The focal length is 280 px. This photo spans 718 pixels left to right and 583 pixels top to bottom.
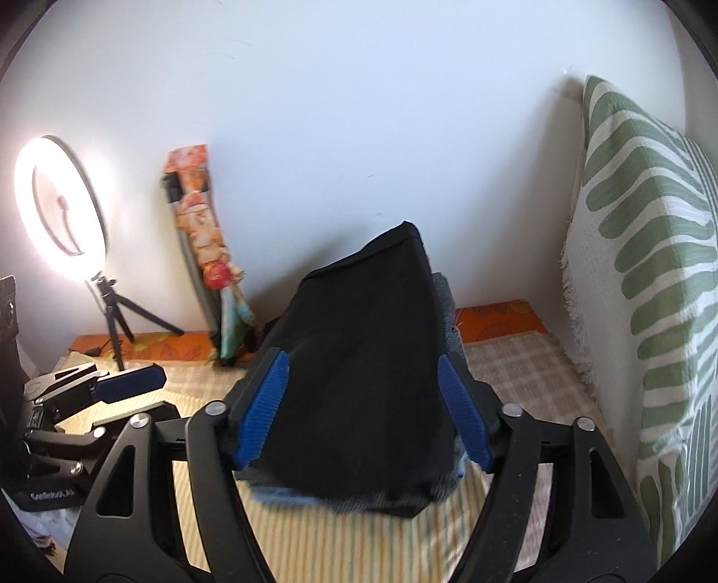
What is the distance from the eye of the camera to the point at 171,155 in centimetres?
25.5

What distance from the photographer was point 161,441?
0.199 ft

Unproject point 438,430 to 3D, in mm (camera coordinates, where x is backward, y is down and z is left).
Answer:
(-153, 92, -49)

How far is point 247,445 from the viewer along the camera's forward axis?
69 mm

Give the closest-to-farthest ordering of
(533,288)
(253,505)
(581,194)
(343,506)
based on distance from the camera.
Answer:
(343,506) → (253,505) → (581,194) → (533,288)

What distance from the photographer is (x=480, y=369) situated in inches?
14.19

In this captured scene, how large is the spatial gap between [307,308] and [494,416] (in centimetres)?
25.7

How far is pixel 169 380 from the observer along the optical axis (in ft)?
1.223

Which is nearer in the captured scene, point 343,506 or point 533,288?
point 343,506

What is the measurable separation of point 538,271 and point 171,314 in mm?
686

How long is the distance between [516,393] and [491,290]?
193 mm

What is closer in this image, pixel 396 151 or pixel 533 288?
pixel 396 151

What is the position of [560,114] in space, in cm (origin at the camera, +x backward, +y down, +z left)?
(-26.4, -24.8, -29.0)

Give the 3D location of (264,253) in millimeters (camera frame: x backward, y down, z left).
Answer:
(-382, -45, 137)

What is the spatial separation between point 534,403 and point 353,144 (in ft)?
1.332

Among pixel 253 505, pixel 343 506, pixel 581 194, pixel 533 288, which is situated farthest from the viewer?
pixel 533 288

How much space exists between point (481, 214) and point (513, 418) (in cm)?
35.1

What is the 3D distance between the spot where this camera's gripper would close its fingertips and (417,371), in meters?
0.071

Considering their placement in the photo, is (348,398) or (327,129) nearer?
(348,398)

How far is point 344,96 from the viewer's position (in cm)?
26.5

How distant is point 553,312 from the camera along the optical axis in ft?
1.578

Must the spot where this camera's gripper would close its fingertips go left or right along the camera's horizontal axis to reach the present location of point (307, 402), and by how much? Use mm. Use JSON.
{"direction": "left", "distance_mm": 41}

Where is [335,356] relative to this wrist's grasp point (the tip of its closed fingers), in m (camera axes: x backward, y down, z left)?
(-0.094, 0.023, 0.021)

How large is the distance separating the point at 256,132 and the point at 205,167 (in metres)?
0.078

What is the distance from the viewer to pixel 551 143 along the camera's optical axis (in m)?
0.294

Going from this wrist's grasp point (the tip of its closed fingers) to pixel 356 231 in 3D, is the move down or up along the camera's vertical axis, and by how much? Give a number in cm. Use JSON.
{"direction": "up", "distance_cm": 10.9}

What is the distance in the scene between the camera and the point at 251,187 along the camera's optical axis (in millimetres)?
322
